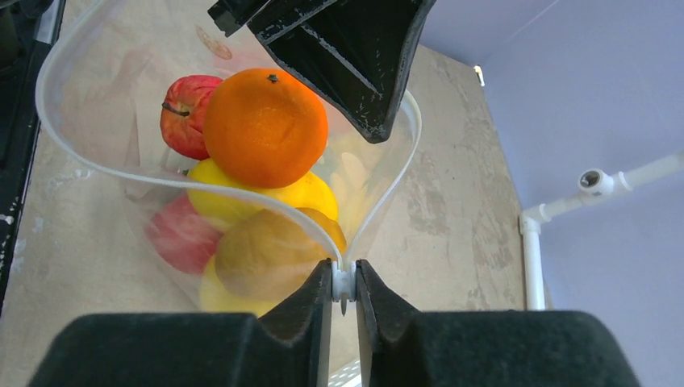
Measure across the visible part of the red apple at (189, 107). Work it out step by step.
Real size ≈ 5.5 cm
Opposite edges: (181, 154), (195, 75)
Apparent size = √((195 − 181)² + (154 − 75)²) = 80 px
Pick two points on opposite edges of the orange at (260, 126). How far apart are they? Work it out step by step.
Real size ≈ 6.7 cm
Opposite edges: (213, 92), (314, 164)
Apparent size = √((314 − 213)² + (164 − 92)²) = 124 px
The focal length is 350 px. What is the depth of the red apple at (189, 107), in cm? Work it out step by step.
Distance from the camera = focal length × real size ÷ apparent size = 350 × 5.5 ÷ 80 = 24.1 cm
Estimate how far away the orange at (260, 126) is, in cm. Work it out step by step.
Distance from the camera = focal length × real size ÷ apparent size = 350 × 6.7 ÷ 124 = 18.9 cm
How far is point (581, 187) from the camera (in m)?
0.532
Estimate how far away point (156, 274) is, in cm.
30.0
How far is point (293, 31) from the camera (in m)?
0.145
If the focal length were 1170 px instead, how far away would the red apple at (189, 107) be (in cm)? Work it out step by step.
Distance from the camera = focal length × real size ÷ apparent size = 1170 × 5.5 ÷ 80 = 80.4 cm
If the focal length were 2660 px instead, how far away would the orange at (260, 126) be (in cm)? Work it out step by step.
Distance from the camera = focal length × real size ÷ apparent size = 2660 × 6.7 ÷ 124 = 143.7 cm
